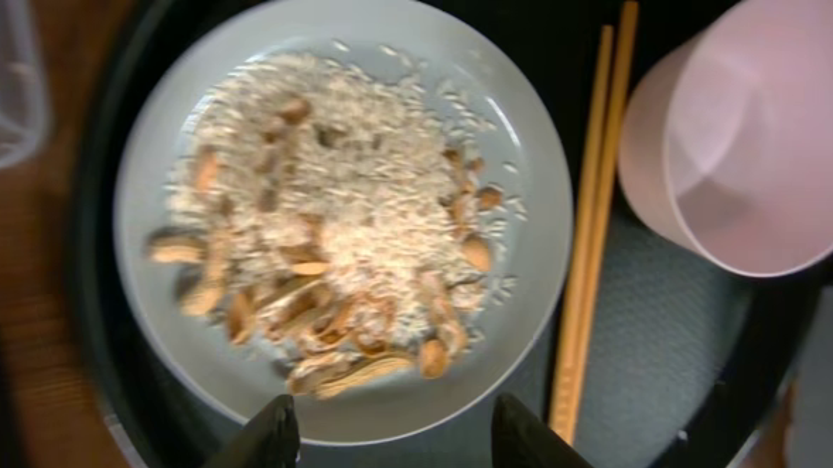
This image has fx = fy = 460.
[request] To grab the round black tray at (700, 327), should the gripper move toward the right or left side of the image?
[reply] right
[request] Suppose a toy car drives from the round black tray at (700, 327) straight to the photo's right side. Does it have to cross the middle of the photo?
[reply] no
